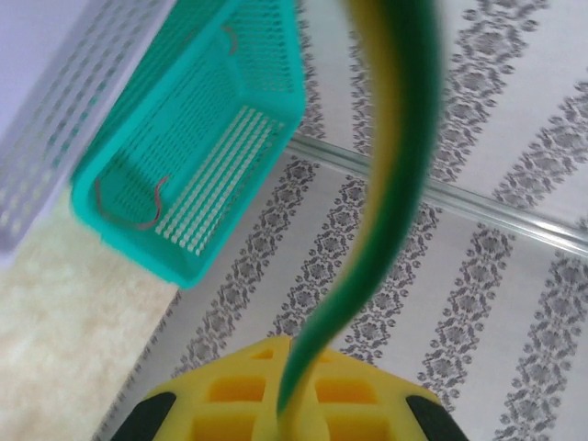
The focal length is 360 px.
How far is it from the surface at (478, 70) over to the surface at (539, 322)? Tell me briefly.
The straight-line distance between the surface at (478, 70) and the surface at (539, 322) is 43.7 cm.
What depth would a depth sensor at the camera report for the surface at (478, 70)? Tell me briefly.
In this image, the depth of the surface at (478, 70) is roughly 43.4 cm.
If you measured straight from the surface at (446, 138) to the surface at (285, 319) with a ruler, what would you get? Tell me briefly.
A string stretched from the surface at (446, 138) to the surface at (285, 319) would measure 42.6 cm.
What's the camera depth reading for the surface at (446, 138)? Tell me briefly.
The depth of the surface at (446, 138) is 57.3 cm.
